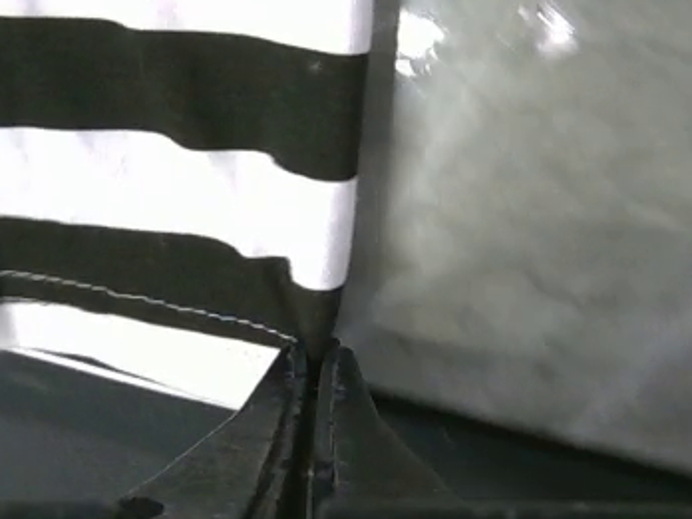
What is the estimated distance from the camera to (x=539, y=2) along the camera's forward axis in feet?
0.378

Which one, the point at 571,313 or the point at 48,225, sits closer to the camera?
the point at 571,313

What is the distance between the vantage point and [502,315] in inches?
5.49

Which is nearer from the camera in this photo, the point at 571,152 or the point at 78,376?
the point at 571,152

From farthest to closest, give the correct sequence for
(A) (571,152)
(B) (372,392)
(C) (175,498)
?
(B) (372,392)
(A) (571,152)
(C) (175,498)

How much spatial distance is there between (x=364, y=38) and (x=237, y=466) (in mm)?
70

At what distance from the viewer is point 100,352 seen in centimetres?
17.2

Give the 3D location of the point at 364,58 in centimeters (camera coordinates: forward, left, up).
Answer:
(12.6, -0.3, 3.2)

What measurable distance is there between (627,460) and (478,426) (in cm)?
2.8

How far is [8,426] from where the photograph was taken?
19.4cm

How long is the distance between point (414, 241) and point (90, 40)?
6.8 cm

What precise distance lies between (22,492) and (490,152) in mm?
154

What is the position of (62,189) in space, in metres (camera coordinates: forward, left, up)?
(0.154, 0.056, 0.014)

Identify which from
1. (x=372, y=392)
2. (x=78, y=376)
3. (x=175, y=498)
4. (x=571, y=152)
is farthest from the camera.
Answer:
(x=78, y=376)

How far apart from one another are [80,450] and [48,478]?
0.65 inches

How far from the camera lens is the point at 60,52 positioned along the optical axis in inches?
5.56

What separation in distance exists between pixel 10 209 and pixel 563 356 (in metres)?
0.113

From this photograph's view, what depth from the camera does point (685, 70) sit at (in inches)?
4.45

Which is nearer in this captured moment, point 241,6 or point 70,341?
point 241,6

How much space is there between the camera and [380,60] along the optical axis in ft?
0.415

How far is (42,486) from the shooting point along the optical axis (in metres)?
0.200

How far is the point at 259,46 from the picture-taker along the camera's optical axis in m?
0.129

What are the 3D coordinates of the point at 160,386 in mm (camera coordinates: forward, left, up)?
(171, 41, -28)
